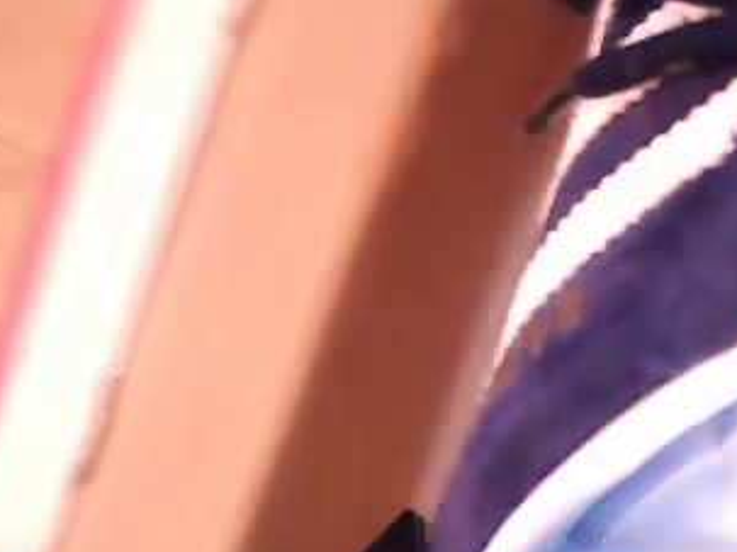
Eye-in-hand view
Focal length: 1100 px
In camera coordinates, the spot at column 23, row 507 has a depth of 41.3 centimeters.
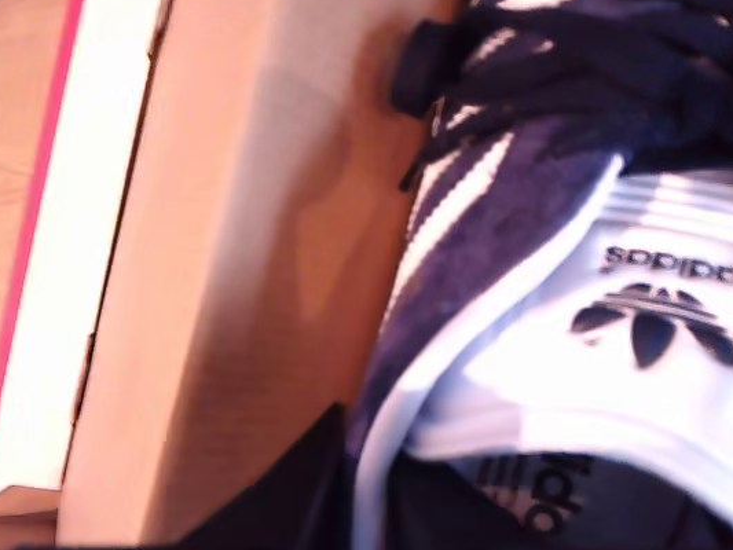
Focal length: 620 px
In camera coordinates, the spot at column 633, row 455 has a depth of 8.0 centimeters.
